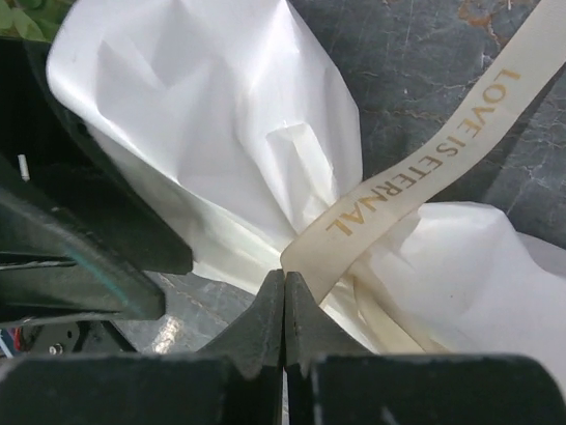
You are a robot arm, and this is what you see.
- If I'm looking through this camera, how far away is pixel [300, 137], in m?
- roughly 0.157 m
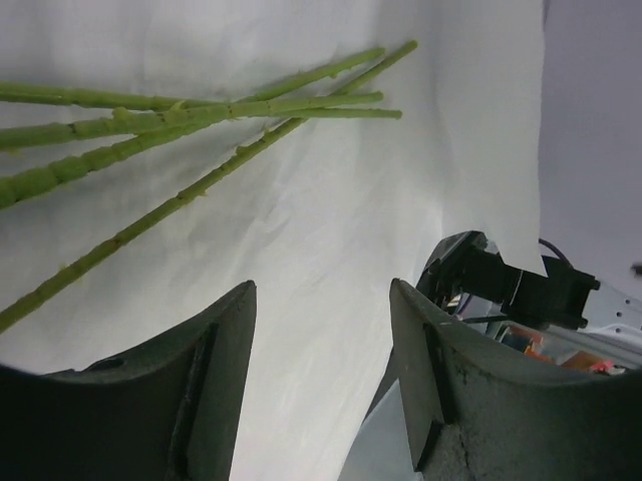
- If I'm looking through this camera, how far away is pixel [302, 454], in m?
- roughly 0.308 m
